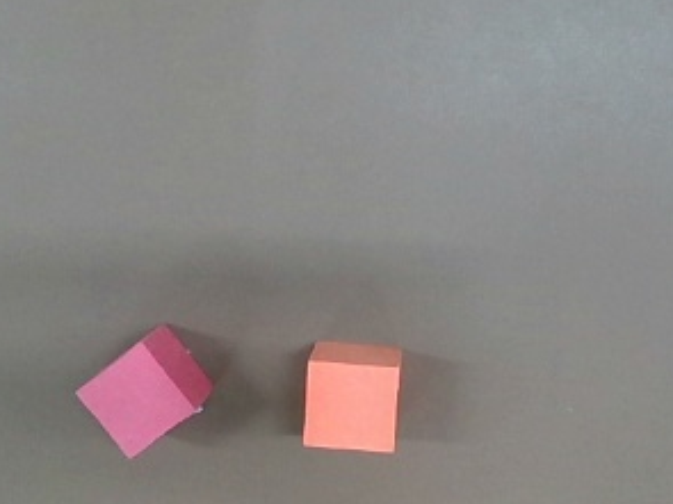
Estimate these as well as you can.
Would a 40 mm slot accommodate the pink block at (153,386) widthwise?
No

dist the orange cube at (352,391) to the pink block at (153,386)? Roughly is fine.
132 mm

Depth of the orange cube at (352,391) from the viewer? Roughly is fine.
589 mm

